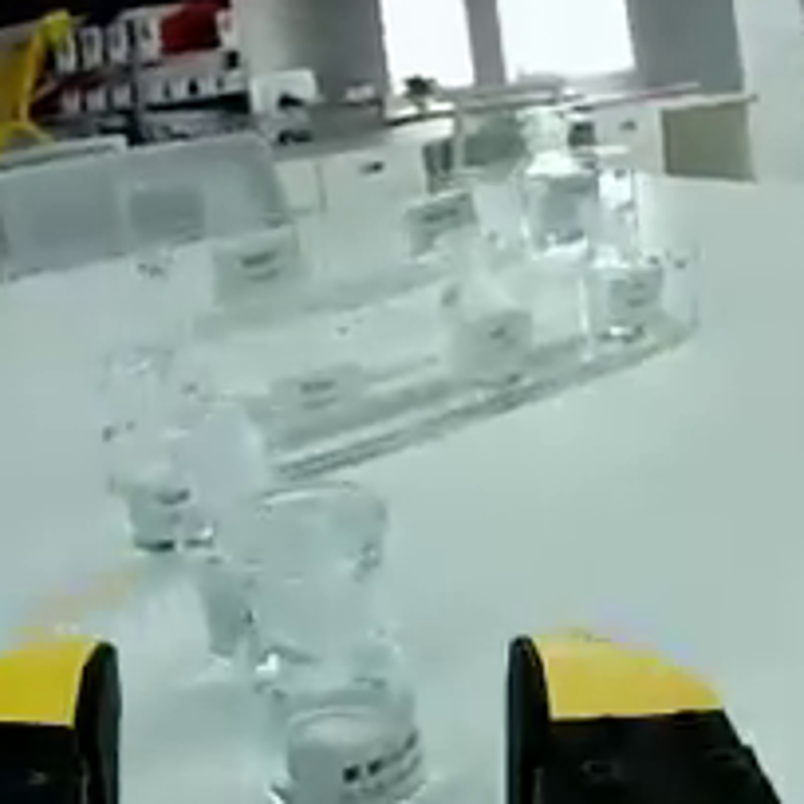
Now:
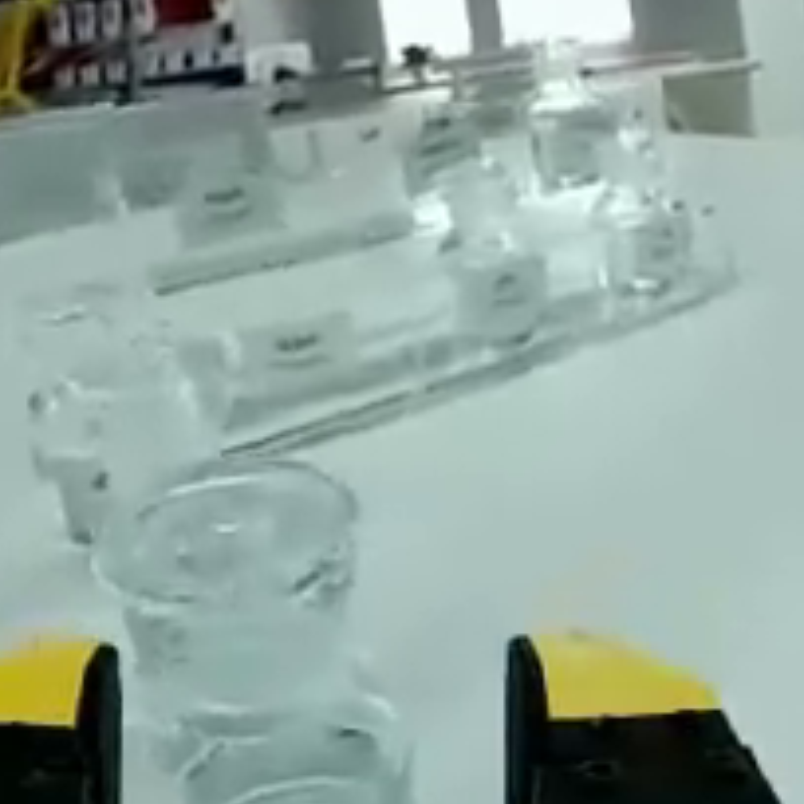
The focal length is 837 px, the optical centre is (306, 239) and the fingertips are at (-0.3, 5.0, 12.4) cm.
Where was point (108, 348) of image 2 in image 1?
[168, 397]
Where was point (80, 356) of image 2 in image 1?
[146, 402]
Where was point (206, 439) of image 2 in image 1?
[265, 470]
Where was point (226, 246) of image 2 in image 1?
[257, 302]
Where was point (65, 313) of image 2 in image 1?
[135, 369]
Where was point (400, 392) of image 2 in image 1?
[401, 427]
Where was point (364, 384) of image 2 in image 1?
[370, 420]
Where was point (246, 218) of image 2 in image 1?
[275, 279]
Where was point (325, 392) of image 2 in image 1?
[336, 427]
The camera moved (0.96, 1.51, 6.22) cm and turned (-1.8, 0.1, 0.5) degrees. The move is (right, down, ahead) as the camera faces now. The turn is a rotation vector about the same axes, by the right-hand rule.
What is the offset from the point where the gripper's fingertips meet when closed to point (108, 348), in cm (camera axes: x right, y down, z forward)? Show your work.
Same point in image 1: (168, 397)
Lens distortion: small
Corrected for the turn = (168, 397) rotated by (1.8, -0.1, -0.5) degrees = (169, 371)
Shift in x = 169 - 108 = 61 px
Pixels from centre = 169 - 306 = -137 px
Depth = (focal length * move right - pixels from centre * move ahead) / shift = (837 * 0.96 - (-137) * 6.22) / 61 = (803.52 - (-852.14)) / 61 = 1655.66 / 61 = 27.1 cm
Right of the camera ~ -6.6 cm
Down from the camera ~ 3.6 cm
Offset = (right, down, depth) - fingertips = (-6.6, 3.6, 27.1) - (-0.3, 5.0, 12.4) = (-6.3, -1.4, 14.7) cm
Would closing now pinch that exact spot? no
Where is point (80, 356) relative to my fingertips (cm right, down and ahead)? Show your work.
Same point in image 1: (146, 402)
Lens distortion: small
Corrected for the turn = (146, 402) rotated by (1.8, -0.1, -0.5) degrees = (147, 376)
Shift in x = 147 - 80 = 67 px
Pixels from centre = 147 - 306 = -159 px
Depth = (focal length * move right - pixels from centre * move ahead) / shift = (837 * 0.96 - (-159) * 6.22) / 67 = (803.52 - (-988.98)) / 67 = 1792.5 / 67 = 26.8 cm
Right of the camera ~ -7.5 cm
Down from the camera ~ 3.9 cm
Offset = (right, down, depth) - fingertips = (-7.5, 3.9, 26.8) - (-0.3, 5.0, 12.4) = (-7.2, -1.1, 14.4) cm
Would closing now pinch that exact spot? no
